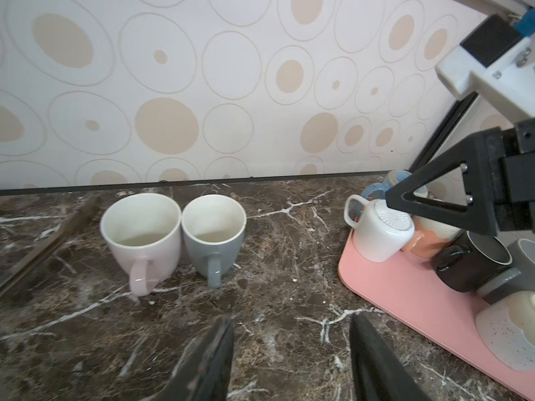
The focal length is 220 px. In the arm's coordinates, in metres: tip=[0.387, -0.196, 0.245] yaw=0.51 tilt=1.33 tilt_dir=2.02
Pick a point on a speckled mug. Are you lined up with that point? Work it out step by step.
Speckled mug: pixel (525, 333)
Where the gripper would land if lowered vertically: below the image
Error right in the image ~ 0.399 m
Error up in the image ~ 0.089 m
Image right, in the arm's axes = (cos(yaw), sin(yaw)) = (cos(0.51), sin(0.51)) = (0.873, 0.488)
Image up, in the arm's axes = (-sin(yaw), cos(yaw)) = (-0.488, 0.873)
Move = error right * image right + error up * image up = 0.399 * (0.873, 0.488) + 0.089 * (-0.488, 0.873) = (0.305, 0.272) m
Goal = tip + move = (0.387, -0.196) + (0.305, 0.272) = (0.692, 0.076) m
Distance to move = sqrt(0.305**2 + 0.272**2) = 0.409 m
Lined up (within 0.02 m)? 0.409 >= 0.02, so no
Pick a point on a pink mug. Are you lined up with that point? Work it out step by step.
Pink mug: pixel (139, 236)
Where the gripper would land if lowered vertically: below the image
Error right in the image ~ -0.163 m
Error up in the image ~ 0.162 m
Image right, in the arm's axes = (cos(yaw), sin(yaw)) = (cos(0.51), sin(0.51)) = (0.873, 0.488)
Image up, in the arm's axes = (-sin(yaw), cos(yaw)) = (-0.488, 0.873)
Move = error right * image right + error up * image up = -0.163 * (0.873, 0.488) + 0.162 * (-0.488, 0.873) = (-0.221, 0.062) m
Goal = tip + move = (0.387, -0.196) + (-0.221, 0.062) = (0.166, -0.134) m
Distance to move = sqrt((-0.221)**2 + 0.062**2) = 0.230 m
Lined up (within 0.02 m)? 0.230 >= 0.02, so no
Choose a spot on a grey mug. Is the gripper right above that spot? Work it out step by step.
Grey mug: pixel (213, 232)
Where the gripper would land if lowered vertically: below the image
Error right in the image ~ -0.074 m
Error up in the image ~ 0.190 m
Image right, in the arm's axes = (cos(yaw), sin(yaw)) = (cos(0.51), sin(0.51)) = (0.873, 0.488)
Image up, in the arm's axes = (-sin(yaw), cos(yaw)) = (-0.488, 0.873)
Move = error right * image right + error up * image up = -0.074 * (0.873, 0.488) + 0.190 * (-0.488, 0.873) = (-0.157, 0.130) m
Goal = tip + move = (0.387, -0.196) + (-0.157, 0.130) = (0.230, -0.066) m
Distance to move = sqrt((-0.157)**2 + 0.130**2) = 0.204 m
Lined up (within 0.02 m)? 0.204 >= 0.02, so no
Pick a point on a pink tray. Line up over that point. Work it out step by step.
Pink tray: pixel (411, 298)
Where the gripper would land if lowered vertically: below the image
Error right in the image ~ 0.282 m
Error up in the image ~ 0.158 m
Image right, in the arm's axes = (cos(yaw), sin(yaw)) = (cos(0.51), sin(0.51)) = (0.873, 0.488)
Image up, in the arm's axes = (-sin(yaw), cos(yaw)) = (-0.488, 0.873)
Move = error right * image right + error up * image up = 0.282 * (0.873, 0.488) + 0.158 * (-0.488, 0.873) = (0.169, 0.276) m
Goal = tip + move = (0.387, -0.196) + (0.169, 0.276) = (0.556, 0.080) m
Distance to move = sqrt(0.169**2 + 0.276**2) = 0.324 m
Lined up before moving (within 0.02 m)? 0.324 >= 0.02, so no
